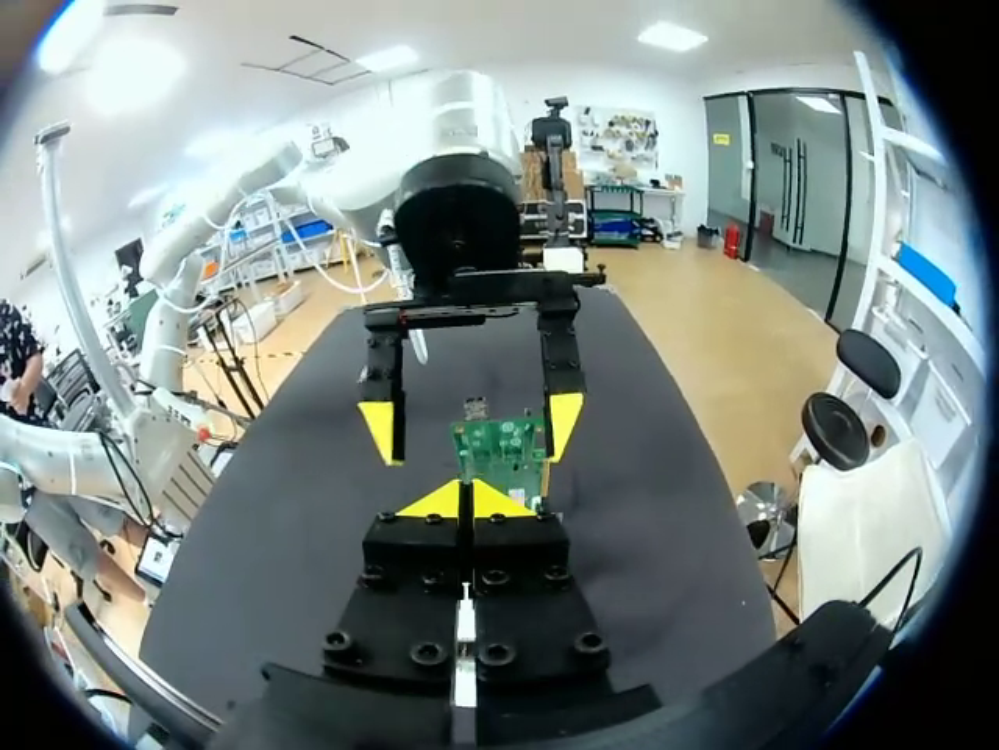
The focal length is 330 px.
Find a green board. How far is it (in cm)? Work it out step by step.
Position in the image: (501, 452)
Edge pixels: (459, 464), (545, 464)
Apparent size = 545 − 459 = 86 px
Physical size ≈ 6.5 cm
Depth = focal length × physical size ÷ apparent size = 330 × 6.5 ÷ 86 = 24.9 cm
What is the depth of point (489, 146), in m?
0.199
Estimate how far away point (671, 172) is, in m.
3.189
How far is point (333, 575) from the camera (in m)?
0.255
